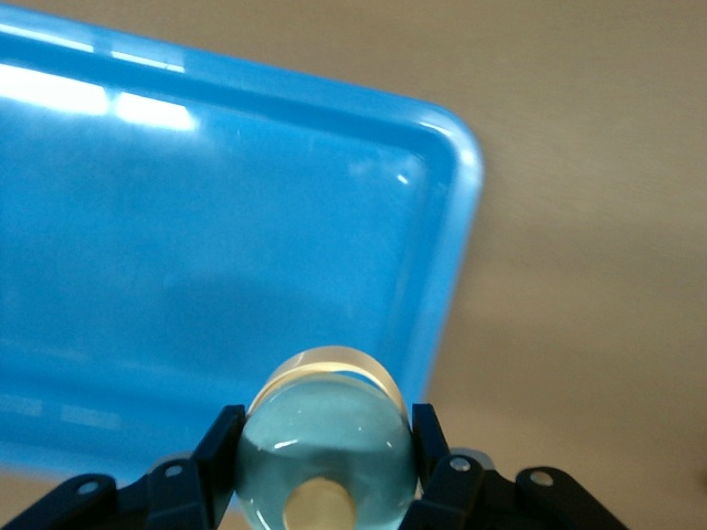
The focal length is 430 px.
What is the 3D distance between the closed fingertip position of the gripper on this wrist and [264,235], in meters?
0.132

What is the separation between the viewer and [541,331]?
0.918 feet

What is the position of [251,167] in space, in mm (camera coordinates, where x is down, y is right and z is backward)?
(-58, -61, -250)

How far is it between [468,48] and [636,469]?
0.311 meters

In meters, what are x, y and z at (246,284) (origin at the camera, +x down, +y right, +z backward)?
(0.011, -0.068, -0.267)

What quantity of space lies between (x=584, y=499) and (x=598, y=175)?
215mm

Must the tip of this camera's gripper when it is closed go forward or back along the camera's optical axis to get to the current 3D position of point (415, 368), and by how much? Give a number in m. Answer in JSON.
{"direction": "forward", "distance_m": 0.086}

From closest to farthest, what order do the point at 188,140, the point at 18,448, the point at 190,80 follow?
1. the point at 190,80
2. the point at 188,140
3. the point at 18,448

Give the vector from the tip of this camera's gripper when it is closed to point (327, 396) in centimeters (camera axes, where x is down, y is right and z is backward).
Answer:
(-2.1, 0.2, 3.5)

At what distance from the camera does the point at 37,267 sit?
0.263 meters

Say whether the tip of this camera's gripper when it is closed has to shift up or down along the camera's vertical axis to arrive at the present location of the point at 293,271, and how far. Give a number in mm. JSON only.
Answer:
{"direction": "up", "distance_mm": 57}

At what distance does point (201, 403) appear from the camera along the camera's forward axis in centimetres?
28.7

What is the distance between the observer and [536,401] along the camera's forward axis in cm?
29.2

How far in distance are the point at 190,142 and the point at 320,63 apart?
0.288 feet

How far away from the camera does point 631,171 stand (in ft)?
0.841

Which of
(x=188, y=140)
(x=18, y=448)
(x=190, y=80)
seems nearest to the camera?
(x=190, y=80)

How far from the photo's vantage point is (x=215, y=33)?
9.33 inches

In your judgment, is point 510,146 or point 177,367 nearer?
point 510,146

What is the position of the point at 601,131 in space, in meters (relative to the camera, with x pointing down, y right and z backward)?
(-0.080, 0.145, -0.251)

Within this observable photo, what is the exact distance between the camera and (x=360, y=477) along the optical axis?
120mm

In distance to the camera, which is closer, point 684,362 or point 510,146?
point 510,146

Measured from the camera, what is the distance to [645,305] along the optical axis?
276mm

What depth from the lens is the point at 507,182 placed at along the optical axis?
0.257 meters

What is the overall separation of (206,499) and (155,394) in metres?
0.208

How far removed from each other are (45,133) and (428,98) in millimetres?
222

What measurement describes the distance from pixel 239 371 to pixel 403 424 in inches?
6.82
